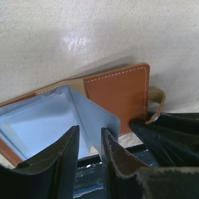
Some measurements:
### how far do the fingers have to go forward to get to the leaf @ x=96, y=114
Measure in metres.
The leaf @ x=96, y=114 is 0.022 m ahead.

